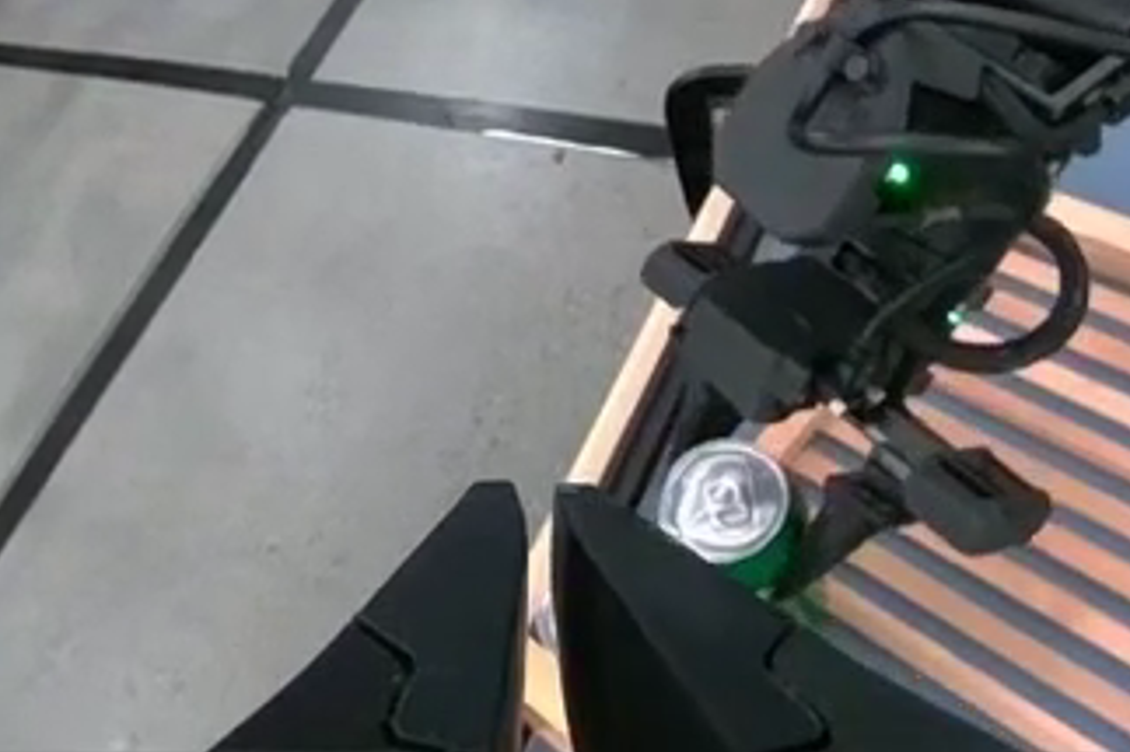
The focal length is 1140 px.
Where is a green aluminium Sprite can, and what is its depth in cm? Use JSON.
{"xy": [732, 515], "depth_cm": 47.3}
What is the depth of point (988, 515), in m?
0.39
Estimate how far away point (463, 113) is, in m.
2.21
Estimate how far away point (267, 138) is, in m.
2.39
